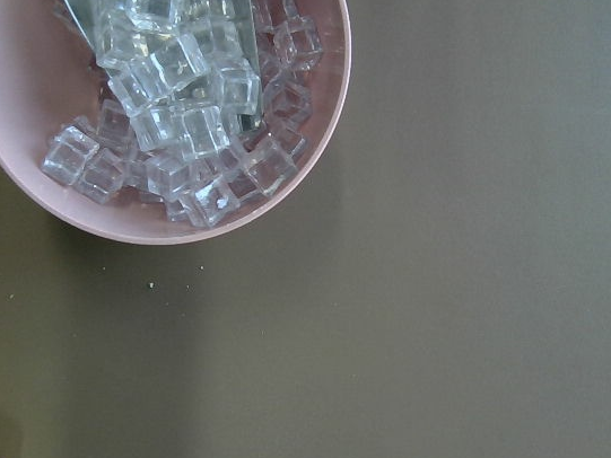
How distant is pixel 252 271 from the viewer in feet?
1.186

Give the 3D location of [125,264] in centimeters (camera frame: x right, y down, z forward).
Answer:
(-12.5, 2.5, 36.0)

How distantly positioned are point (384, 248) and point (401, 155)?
0.216 feet

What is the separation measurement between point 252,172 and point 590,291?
250mm

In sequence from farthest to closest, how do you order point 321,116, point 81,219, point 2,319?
point 2,319 → point 321,116 → point 81,219

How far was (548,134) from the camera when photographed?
366 millimetres

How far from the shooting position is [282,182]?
0.929 ft

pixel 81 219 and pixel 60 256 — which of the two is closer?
pixel 81 219

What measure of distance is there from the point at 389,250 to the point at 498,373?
0.374ft

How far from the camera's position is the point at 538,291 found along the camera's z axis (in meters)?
0.365

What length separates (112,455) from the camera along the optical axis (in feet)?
1.179

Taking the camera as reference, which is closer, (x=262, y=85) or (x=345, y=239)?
(x=262, y=85)

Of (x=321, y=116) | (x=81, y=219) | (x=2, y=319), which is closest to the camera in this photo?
(x=81, y=219)

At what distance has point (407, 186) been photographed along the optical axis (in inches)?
14.32

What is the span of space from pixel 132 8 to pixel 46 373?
0.825 feet

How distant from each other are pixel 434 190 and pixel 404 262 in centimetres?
5.4

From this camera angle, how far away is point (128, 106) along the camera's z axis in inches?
10.92

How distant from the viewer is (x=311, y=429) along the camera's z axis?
0.362 metres

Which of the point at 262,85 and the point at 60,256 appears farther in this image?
the point at 60,256

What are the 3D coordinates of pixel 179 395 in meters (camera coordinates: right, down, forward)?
(-0.088, 0.116, 0.360)

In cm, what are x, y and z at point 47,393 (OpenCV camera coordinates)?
(-18.1, 11.5, 35.8)

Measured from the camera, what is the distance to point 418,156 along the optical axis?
0.364m

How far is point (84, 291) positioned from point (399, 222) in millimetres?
225
